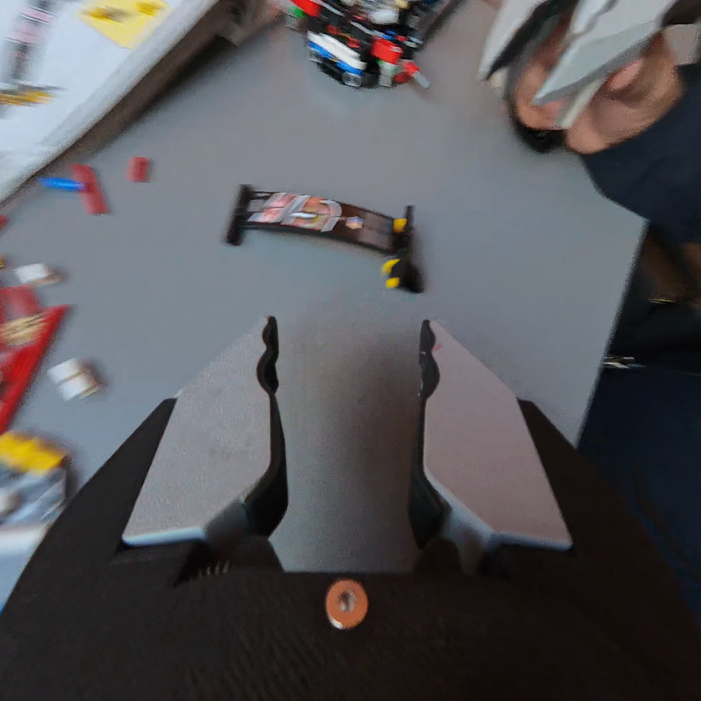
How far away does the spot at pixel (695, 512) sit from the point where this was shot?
Approx. 20.2 cm
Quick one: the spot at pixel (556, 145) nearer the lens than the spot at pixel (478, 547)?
No
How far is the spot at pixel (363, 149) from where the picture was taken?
Approx. 25.0 cm
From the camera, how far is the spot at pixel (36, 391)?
Approx. 15.6 cm
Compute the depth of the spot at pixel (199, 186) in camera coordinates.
Approx. 20.9 cm
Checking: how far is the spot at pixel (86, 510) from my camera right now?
Approx. 6.5 cm
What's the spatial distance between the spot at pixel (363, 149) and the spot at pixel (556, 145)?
Approx. 17.5 cm
